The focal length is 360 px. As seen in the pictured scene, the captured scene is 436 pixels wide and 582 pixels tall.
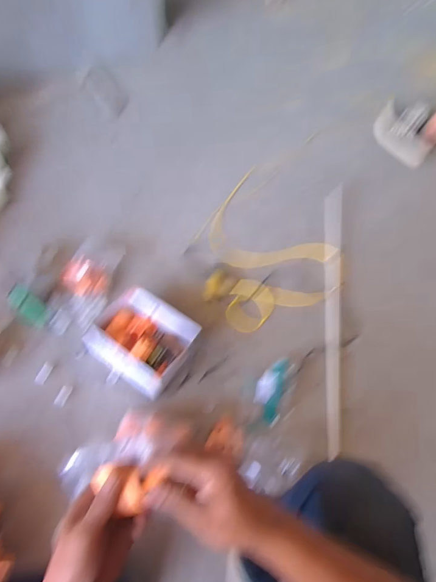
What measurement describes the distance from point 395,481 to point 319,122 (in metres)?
1.94

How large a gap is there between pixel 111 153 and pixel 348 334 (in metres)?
1.34

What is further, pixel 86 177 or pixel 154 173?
pixel 154 173

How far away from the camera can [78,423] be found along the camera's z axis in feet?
3.22

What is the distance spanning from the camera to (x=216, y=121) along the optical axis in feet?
7.22

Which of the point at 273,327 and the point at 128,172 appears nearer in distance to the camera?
the point at 273,327

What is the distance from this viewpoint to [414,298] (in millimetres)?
1122

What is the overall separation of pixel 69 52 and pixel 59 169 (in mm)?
790

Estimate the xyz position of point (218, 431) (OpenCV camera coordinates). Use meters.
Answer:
(0.001, 0.381, 0.919)

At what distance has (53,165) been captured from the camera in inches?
60.67

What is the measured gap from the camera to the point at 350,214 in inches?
56.21

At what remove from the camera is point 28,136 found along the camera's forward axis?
158.2 cm

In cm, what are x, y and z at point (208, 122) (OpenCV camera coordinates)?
(-6.8, -91.5, 218.6)

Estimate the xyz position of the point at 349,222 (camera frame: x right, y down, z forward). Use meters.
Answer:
(0.474, -0.234, 1.419)

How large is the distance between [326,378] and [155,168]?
4.260 feet

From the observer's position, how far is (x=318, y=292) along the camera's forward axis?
1258 mm

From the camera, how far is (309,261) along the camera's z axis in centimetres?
132.3

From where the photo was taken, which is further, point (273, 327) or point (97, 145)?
point (97, 145)

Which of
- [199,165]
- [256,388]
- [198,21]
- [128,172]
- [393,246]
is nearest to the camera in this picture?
[256,388]

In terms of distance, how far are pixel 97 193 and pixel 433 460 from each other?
149.5 centimetres

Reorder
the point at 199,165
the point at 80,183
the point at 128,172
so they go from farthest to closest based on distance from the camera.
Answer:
the point at 199,165, the point at 128,172, the point at 80,183

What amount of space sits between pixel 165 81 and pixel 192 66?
257mm

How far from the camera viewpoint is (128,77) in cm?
212.4
